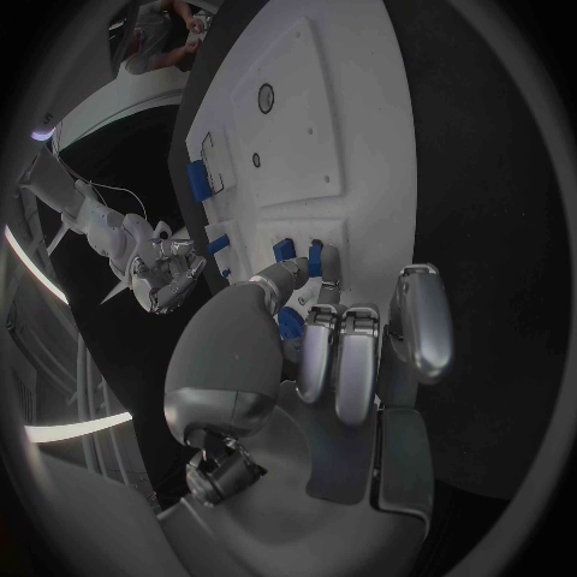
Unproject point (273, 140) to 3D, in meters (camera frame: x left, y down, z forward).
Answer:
(0.016, -0.106, 0.120)

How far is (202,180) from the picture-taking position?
0.774 feet

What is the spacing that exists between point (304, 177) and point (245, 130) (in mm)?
85

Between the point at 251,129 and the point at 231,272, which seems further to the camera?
the point at 231,272

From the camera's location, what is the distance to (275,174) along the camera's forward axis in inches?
5.43

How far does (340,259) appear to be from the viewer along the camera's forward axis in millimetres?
130

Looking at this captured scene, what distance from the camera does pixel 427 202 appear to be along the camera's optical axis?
0.08 m

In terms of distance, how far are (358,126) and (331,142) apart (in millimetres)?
21

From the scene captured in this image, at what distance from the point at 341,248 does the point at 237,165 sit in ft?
0.53

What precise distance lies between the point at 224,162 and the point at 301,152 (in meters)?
0.13

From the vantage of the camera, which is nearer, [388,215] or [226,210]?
[388,215]

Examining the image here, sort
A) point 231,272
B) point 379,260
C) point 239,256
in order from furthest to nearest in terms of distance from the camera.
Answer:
point 231,272
point 239,256
point 379,260

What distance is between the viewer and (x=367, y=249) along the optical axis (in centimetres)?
11.9

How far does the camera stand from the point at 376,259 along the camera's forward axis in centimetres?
11.6

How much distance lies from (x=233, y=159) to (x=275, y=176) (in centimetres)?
9.2

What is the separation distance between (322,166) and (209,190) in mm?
235

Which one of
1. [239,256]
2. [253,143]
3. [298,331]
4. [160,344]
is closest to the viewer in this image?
[253,143]

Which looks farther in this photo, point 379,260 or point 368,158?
point 379,260

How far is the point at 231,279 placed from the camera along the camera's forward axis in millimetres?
338

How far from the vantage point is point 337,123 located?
0.285 feet

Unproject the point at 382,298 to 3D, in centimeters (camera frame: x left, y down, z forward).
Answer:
(-7.9, 0.6, 12.6)

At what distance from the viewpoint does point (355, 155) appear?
3.63 inches

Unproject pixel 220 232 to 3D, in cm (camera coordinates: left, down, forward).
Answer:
(13.0, -8.4, 27.5)
